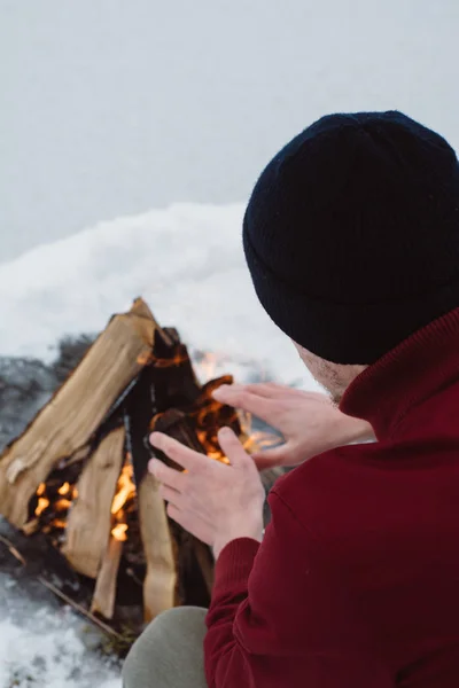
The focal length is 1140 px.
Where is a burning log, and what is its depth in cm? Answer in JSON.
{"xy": [94, 506], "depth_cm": 195.5}
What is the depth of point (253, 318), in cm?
232.8
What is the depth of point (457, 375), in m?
1.33
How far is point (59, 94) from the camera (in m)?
2.67
